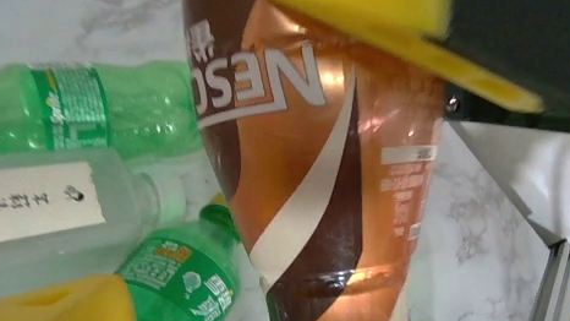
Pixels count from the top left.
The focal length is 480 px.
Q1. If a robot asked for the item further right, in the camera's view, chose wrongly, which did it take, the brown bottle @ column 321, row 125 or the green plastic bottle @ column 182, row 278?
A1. the green plastic bottle

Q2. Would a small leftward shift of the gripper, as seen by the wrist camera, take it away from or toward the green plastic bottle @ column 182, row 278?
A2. toward

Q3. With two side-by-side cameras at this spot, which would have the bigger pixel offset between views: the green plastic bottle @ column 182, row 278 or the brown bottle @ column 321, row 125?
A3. the brown bottle

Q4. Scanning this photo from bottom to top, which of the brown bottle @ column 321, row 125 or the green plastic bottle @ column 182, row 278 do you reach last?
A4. the brown bottle

